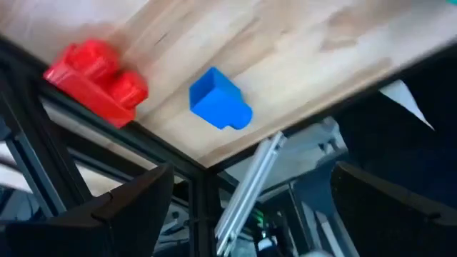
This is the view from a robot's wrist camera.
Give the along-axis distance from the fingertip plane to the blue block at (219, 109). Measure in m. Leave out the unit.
0.096
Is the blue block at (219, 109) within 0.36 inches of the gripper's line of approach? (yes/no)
no
